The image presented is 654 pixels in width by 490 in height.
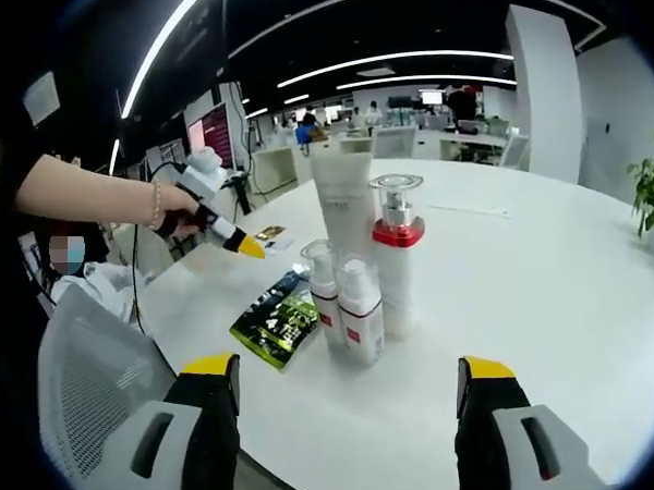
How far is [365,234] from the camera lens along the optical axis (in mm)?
200

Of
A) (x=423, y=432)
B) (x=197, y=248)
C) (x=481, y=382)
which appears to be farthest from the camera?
(x=197, y=248)

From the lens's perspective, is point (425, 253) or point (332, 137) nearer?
point (425, 253)

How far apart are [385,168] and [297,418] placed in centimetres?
94.8

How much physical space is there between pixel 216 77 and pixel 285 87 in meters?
5.318

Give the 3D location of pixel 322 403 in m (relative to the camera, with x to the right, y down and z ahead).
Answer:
(-0.007, 0.150, 0.180)

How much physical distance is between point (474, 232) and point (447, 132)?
2.938m

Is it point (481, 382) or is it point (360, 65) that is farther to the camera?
point (360, 65)

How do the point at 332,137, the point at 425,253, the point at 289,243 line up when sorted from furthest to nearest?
the point at 332,137, the point at 289,243, the point at 425,253

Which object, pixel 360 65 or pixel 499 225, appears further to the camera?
pixel 360 65

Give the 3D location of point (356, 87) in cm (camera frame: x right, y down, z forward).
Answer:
(67.0, -384.3, 459.7)

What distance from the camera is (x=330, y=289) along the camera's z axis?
0.617 ft

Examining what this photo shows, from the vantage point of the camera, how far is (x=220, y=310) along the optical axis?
32.6cm

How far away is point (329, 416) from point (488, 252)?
1.133 feet

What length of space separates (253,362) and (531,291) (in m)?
0.381

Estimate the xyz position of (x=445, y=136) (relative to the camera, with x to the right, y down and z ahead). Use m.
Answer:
(1.313, -1.241, 2.135)

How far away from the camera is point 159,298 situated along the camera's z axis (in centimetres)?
38.6

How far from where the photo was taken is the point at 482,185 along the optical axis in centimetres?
60.1

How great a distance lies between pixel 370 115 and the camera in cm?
474.6

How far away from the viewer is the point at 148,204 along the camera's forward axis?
233 millimetres

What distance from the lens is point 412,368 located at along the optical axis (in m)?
0.193

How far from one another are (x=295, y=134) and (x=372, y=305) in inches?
126.31

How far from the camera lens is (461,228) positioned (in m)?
0.401
